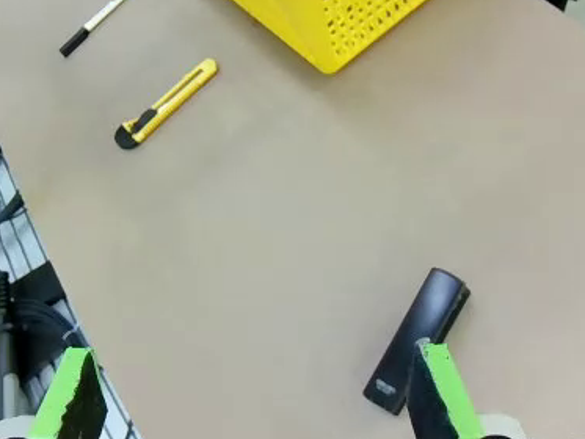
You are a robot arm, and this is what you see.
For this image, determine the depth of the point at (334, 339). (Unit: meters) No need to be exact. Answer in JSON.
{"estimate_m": 0.48}
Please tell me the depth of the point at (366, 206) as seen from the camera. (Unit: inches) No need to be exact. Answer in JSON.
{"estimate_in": 20}
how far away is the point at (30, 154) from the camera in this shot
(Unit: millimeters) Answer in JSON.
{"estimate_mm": 664}
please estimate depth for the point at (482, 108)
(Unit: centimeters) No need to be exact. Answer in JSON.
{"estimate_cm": 52}
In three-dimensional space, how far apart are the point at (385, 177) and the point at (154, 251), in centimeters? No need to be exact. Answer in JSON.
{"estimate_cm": 24}
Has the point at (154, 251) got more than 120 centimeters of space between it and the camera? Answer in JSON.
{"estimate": false}
